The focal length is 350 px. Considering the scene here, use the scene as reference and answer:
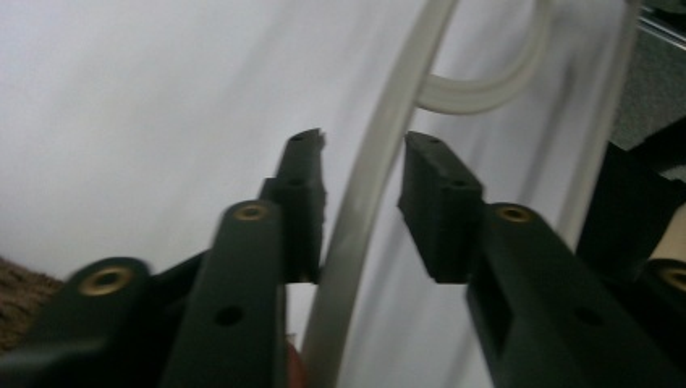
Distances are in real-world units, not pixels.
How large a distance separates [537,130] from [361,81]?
0.452ft

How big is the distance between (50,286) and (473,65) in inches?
12.30

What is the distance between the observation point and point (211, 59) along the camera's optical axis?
245 millimetres

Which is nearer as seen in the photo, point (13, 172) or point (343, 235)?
point (343, 235)

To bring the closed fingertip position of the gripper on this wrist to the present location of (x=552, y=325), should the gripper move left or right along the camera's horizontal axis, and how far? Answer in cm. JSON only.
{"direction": "right", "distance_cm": 2.7}

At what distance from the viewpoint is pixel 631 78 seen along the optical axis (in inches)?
44.76

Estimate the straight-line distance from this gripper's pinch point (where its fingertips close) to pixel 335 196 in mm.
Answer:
128

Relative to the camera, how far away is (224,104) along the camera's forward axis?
0.785ft

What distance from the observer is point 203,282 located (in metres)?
0.06

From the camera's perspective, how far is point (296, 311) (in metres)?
0.22

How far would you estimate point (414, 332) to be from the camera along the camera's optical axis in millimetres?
224

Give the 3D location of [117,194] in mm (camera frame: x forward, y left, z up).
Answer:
(220, 142, 0)

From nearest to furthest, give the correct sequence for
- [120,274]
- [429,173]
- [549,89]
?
[120,274] → [429,173] → [549,89]

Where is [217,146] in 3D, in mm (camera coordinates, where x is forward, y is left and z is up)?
(233, 83, 32)

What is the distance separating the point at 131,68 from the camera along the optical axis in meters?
0.24

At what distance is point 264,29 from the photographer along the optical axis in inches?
9.97

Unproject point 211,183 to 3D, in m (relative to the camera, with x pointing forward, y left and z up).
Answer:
(0.228, 0.086, 0.007)

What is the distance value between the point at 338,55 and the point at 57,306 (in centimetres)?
23.6

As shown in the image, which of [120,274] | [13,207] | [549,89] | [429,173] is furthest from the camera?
[549,89]

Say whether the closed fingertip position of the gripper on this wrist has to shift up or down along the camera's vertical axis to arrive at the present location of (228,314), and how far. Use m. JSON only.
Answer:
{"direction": "down", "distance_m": 0.024}

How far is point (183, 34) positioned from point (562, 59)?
289 mm

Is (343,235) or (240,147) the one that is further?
(240,147)

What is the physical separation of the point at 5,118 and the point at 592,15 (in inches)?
17.32

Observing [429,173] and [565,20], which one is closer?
[429,173]

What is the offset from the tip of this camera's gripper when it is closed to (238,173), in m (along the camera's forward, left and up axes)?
(0.124, 0.074, 0.009)

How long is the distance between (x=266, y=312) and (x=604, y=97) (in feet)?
1.06

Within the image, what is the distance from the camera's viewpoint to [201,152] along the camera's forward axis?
231mm
